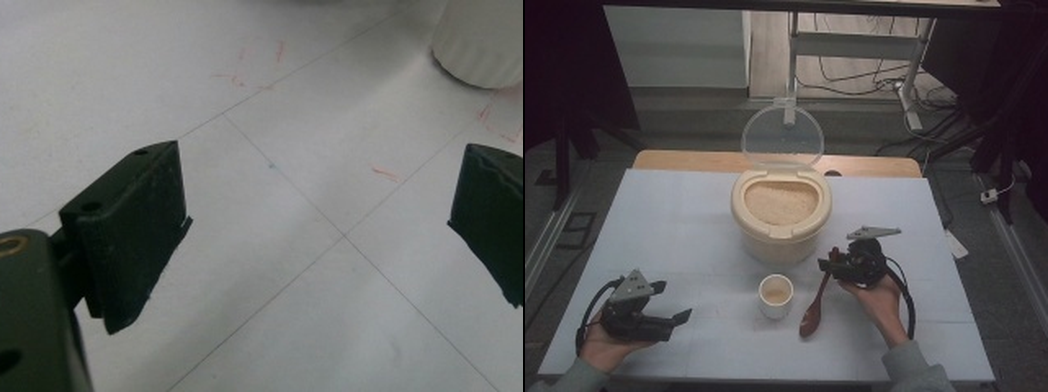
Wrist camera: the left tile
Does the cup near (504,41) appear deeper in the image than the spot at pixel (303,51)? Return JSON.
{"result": false}

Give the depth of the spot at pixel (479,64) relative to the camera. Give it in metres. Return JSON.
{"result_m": 0.188}

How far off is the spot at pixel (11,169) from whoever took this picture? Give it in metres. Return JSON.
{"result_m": 0.175}

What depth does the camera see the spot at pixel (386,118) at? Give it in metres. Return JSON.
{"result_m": 0.194}

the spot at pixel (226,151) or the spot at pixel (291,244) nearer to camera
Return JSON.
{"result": "spot at pixel (291,244)"}

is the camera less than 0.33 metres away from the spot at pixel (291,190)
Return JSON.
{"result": true}

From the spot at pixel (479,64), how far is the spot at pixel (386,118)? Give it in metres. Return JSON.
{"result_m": 0.061}

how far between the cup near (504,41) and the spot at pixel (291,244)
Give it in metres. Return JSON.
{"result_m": 0.153}

